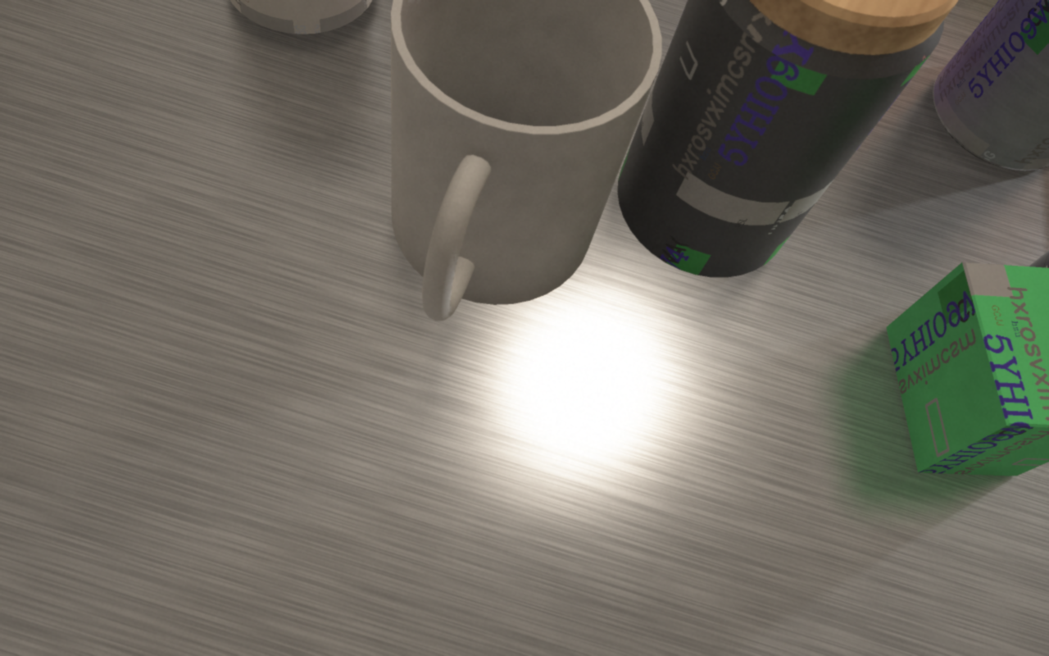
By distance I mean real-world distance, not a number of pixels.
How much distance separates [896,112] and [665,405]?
0.710ft

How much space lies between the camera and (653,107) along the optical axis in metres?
0.332

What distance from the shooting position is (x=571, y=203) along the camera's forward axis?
0.301 m

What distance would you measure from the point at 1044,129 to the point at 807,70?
0.211 meters

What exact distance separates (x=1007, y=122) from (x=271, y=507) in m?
0.374

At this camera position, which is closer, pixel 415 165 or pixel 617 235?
pixel 415 165

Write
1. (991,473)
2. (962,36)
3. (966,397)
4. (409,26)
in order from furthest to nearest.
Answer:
(962,36) > (991,473) > (966,397) > (409,26)

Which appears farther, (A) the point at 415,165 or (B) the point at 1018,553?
(B) the point at 1018,553

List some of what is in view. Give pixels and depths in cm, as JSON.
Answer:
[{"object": "mug", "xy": [514, 162], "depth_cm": 27.2}]

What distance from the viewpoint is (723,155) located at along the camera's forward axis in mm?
305

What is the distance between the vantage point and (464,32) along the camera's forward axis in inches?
12.99

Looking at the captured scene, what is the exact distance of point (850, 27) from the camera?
248 mm

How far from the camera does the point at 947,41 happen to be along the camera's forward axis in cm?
47.0

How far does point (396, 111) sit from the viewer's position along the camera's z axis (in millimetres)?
294

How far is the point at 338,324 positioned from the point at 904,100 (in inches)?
12.37

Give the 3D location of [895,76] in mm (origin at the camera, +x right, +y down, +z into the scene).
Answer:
(116, -79, 266)

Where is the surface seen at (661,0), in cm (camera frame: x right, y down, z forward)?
(7.3, -17.4, 45.3)

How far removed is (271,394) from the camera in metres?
0.327
